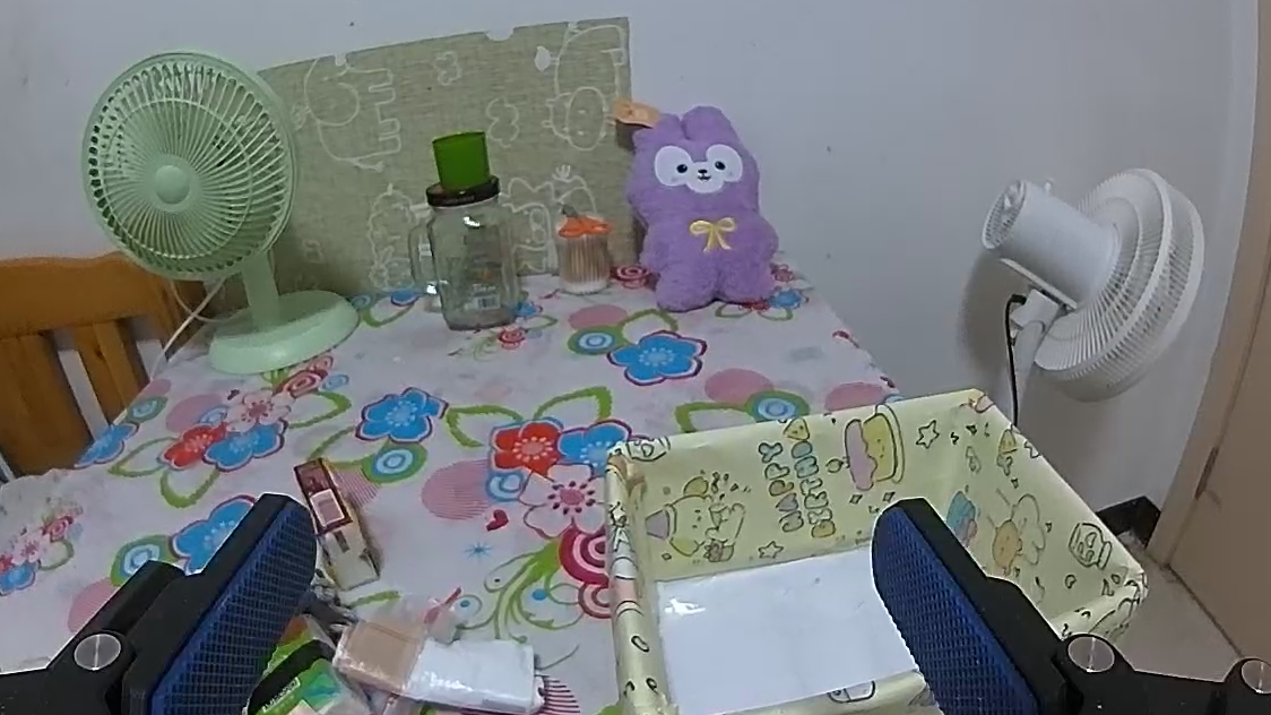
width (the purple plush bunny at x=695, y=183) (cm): 12
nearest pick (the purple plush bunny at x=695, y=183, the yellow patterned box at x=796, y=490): yellow patterned box
